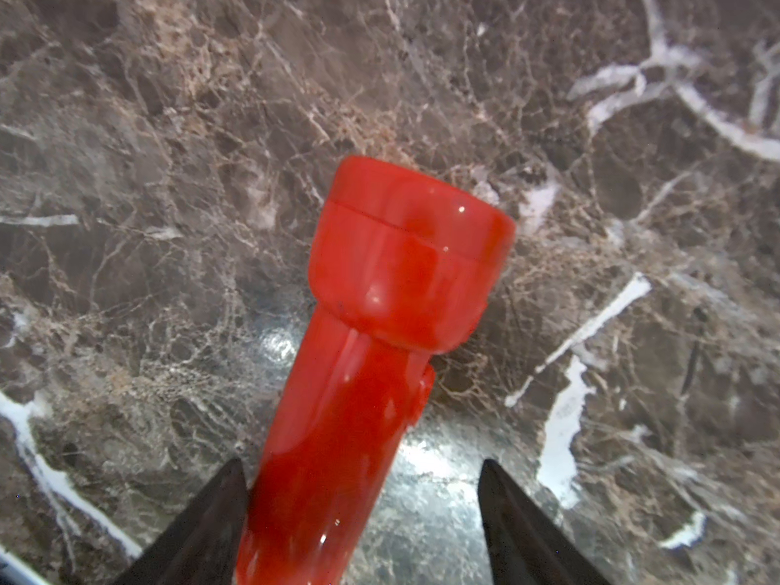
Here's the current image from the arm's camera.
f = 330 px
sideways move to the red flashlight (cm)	right by 1.0
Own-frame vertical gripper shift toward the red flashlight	up
